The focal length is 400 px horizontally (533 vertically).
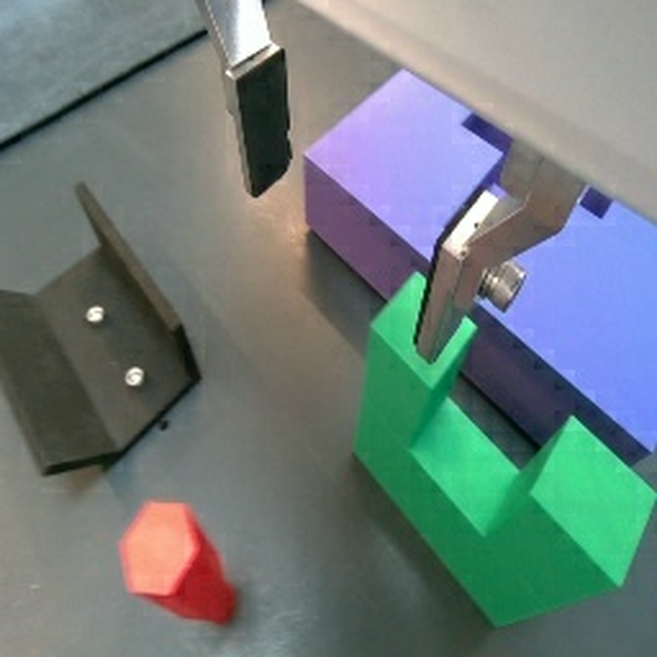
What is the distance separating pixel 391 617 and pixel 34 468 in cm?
21.1

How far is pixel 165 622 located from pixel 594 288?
266 millimetres

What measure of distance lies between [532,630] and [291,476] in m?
0.137

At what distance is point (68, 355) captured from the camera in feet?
0.841

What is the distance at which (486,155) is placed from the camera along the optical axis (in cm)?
27.2

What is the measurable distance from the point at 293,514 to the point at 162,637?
3.07 inches

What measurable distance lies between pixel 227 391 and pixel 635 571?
9.48 inches

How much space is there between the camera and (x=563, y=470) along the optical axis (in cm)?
13.3

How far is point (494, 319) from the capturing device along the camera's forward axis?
21.6 cm

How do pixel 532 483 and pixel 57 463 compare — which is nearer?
pixel 532 483

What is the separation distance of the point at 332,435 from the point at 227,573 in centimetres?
8.1

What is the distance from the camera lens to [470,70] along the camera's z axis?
0.066 metres

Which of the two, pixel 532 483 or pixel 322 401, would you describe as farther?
pixel 322 401

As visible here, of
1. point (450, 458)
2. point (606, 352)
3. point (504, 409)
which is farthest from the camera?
point (504, 409)

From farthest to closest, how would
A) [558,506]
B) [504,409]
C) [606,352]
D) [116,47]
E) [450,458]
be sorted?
[116,47], [504,409], [606,352], [450,458], [558,506]

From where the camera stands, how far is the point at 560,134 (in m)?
0.060

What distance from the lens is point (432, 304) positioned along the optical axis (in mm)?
124

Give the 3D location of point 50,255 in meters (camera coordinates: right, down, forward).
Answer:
(-0.206, -0.041, 0.301)

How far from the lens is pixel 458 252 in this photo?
0.106m

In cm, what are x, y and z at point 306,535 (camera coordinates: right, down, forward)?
(-0.8, 8.5, 21.8)

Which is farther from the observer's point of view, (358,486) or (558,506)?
(358,486)

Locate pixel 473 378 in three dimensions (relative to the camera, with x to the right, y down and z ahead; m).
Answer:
(0.096, 0.024, 0.252)

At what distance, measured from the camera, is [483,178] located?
10.40 inches
